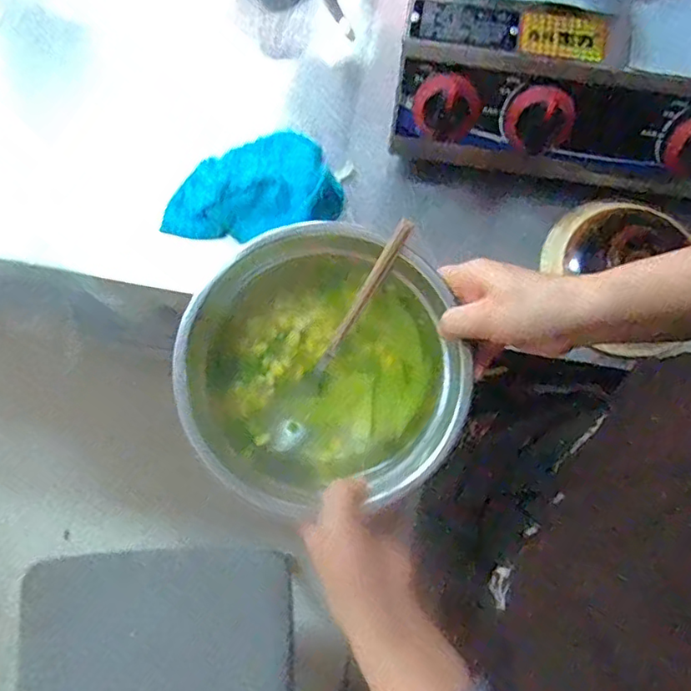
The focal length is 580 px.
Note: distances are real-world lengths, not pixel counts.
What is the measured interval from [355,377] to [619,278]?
206mm

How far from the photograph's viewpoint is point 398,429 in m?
0.462

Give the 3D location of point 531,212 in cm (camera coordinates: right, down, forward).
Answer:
(18.7, -13.4, 58.0)

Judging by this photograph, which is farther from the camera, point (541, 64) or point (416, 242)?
point (416, 242)

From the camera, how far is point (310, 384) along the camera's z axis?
0.463 meters

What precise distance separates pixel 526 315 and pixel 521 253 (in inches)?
10.13

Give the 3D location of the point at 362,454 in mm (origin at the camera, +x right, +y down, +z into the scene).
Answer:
(14, 87, 459)

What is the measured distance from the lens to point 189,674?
0.866 m

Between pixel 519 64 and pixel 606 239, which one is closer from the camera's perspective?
pixel 519 64

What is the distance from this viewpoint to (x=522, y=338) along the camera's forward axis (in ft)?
1.268

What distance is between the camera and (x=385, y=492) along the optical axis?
0.403 metres

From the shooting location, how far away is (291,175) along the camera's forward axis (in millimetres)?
553

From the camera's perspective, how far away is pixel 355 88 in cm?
60.6

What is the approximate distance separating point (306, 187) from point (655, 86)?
0.307 m

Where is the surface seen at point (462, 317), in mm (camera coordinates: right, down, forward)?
(81, -19, 397)

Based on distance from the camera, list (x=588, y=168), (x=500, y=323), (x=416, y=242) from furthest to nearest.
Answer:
(x=416, y=242)
(x=588, y=168)
(x=500, y=323)

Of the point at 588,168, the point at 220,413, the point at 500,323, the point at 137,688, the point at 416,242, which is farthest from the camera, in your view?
the point at 137,688

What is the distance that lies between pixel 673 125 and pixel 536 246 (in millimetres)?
162

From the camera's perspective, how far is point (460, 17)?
47.9 cm

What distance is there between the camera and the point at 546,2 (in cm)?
49.0

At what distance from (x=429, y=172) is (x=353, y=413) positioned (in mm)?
258

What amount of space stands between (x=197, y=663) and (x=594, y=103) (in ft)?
2.951

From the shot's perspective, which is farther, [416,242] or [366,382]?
[416,242]
